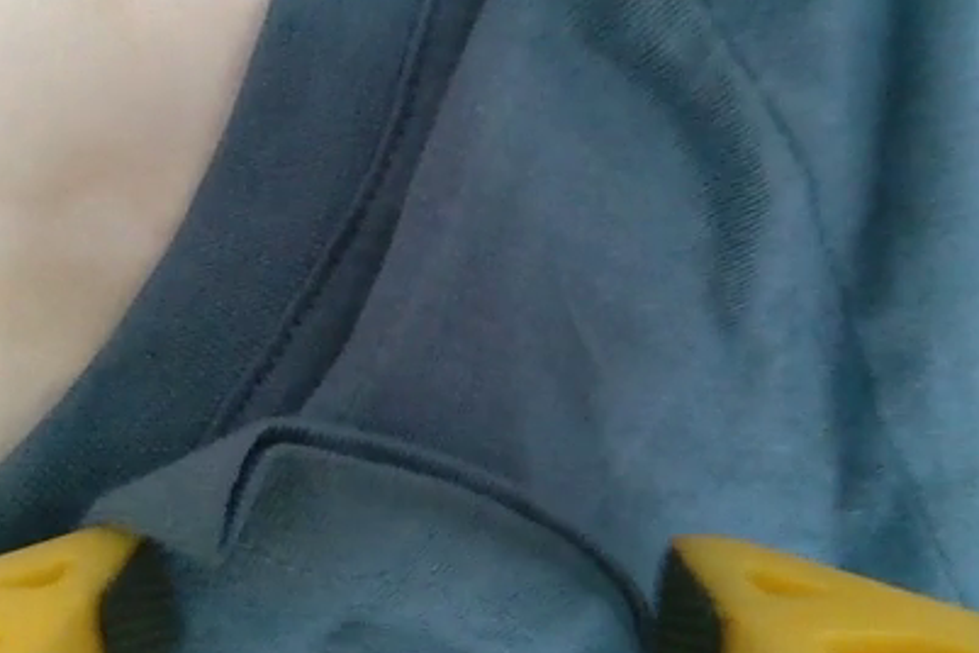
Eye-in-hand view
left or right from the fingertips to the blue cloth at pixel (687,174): right
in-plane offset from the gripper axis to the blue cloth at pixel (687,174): right 3.1 centimetres, up 3.0 centimetres
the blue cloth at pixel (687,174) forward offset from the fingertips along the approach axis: 3.1 centimetres
